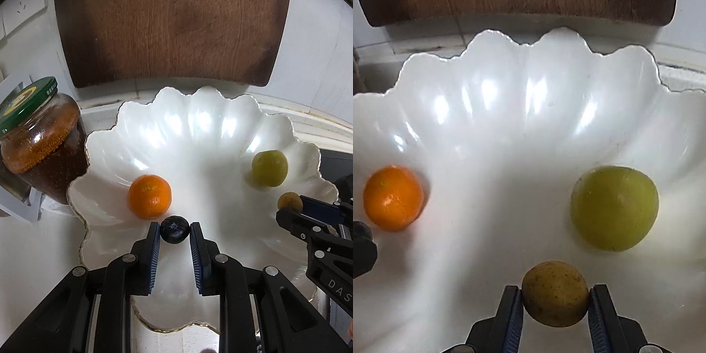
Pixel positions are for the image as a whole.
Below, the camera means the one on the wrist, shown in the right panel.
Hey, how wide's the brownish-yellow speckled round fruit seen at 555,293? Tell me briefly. 2.5 cm or so.
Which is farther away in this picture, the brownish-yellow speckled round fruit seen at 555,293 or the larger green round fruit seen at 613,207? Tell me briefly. The larger green round fruit is more distant.
